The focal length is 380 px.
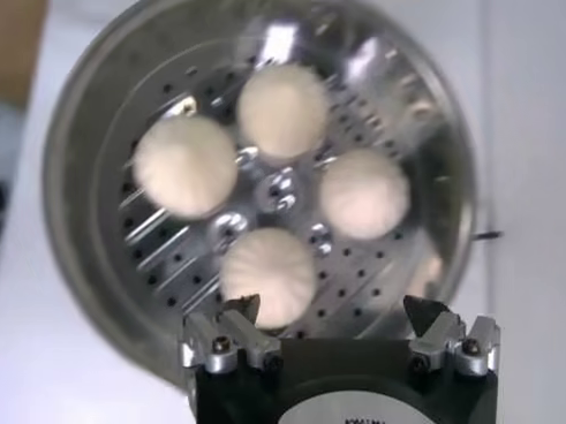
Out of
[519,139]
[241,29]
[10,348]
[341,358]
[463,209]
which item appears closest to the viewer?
[341,358]

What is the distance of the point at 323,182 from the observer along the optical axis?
33.4 centimetres

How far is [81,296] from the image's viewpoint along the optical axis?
22.9cm

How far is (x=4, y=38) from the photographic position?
1.167 meters

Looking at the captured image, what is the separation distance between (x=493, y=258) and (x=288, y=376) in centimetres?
47.5

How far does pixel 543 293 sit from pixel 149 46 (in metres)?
0.575

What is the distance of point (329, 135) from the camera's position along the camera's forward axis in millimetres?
348

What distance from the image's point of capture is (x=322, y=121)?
12.08 inches

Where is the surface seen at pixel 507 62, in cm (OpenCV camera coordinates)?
(35.8, -23.8, 58.0)

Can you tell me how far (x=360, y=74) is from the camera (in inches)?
13.56

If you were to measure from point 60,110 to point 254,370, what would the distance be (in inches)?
7.75

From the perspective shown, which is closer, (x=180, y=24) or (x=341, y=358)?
(x=341, y=358)

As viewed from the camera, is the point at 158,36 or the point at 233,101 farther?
the point at 233,101

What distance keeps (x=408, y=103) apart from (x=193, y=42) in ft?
0.616

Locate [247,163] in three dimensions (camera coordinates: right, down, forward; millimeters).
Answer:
(-30, -41, 329)

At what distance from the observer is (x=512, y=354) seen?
49.3 cm

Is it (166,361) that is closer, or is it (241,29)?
(166,361)

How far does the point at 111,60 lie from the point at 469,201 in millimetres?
270

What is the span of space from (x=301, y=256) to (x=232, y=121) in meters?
0.129

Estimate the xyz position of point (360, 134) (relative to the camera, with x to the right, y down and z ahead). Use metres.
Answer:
(0.073, -0.073, 0.353)

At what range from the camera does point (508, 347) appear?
49.4 centimetres

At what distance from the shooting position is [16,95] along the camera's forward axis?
3.723 feet

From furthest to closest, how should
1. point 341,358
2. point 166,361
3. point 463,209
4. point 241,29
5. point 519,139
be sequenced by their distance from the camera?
point 519,139 → point 241,29 → point 463,209 → point 166,361 → point 341,358
